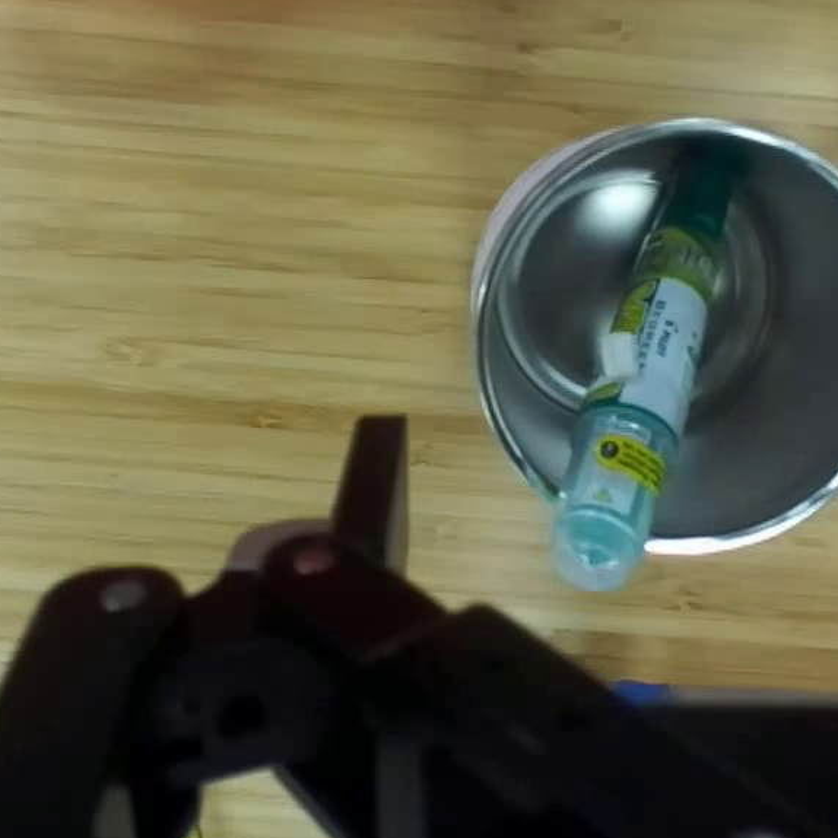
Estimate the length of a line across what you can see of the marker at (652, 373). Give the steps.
Real span ≈ 2.1 cm
Edges: (600, 357), (692, 386)
Span in pixels = √((692 − 600)² + (386 − 357)²) = 96 px
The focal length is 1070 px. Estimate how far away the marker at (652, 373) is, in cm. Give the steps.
Depth = focal length × real span ÷ span in pixels = 1070 × 2.1 ÷ 96 = 23.4 cm
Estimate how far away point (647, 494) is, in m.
0.202
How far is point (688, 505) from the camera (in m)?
0.232
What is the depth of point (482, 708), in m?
0.086
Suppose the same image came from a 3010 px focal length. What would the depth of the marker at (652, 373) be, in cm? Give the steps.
Depth = focal length × real span ÷ span in pixels = 3010 × 2.1 ÷ 96 = 65.8 cm
